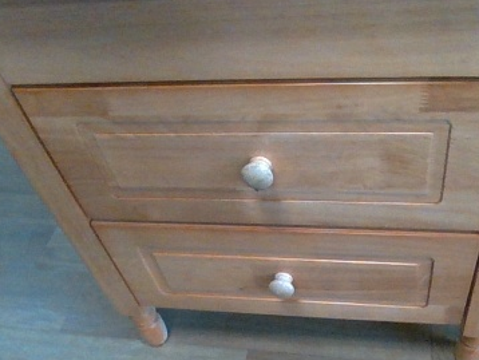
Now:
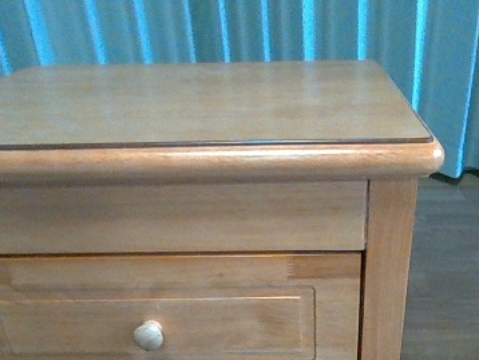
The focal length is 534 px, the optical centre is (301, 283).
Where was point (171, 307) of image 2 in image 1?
[282, 142]
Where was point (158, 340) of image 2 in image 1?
[268, 179]
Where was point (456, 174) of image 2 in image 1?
out of view
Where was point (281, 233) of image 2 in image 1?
[418, 55]
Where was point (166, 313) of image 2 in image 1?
[276, 149]
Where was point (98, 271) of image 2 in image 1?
[200, 101]
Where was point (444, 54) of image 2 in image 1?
out of view
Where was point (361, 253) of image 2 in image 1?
out of view
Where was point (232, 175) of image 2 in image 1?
out of view
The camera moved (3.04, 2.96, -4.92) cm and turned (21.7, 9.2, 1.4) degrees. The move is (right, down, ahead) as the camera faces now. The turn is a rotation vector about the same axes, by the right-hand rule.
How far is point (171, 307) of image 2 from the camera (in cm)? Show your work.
Same point in image 1: (282, 142)
Lens distortion: small
Without the rotation = (282, 142) rotated by (-21.7, -9.2, -1.4) degrees = (195, 349)
Shift in y = 349 − 307 = 42 px
Pixels from centre = 349 − 283 = 66 px
Depth = (focal length × move down − pixels from centre × move ahead) ÷ shift = (534 × 2.96 − 66 × (-4.92)) ÷ 42 = (1580.64 − (-324.72)) ÷ 42 = 1905.36 ÷ 42 = 45.4 cm
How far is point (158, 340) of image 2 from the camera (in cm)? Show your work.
Same point in image 1: (268, 179)
Lens distortion: small
Without the rotation = (268, 179) rotated by (-21.7, -9.2, -1.4) degrees = (179, 386)
Shift in y = 386 − 340 = 46 px
Pixels from centre = 386 − 283 = 103 px
Depth = (focal length × move down − pixels from centre × move ahead) ÷ shift = (534 × 2.96 − 103 × (-4.92)) ÷ 46 = (1580.64 − (-506.76)) ÷ 46 = 2087.4 ÷ 46 = 45.4 cm
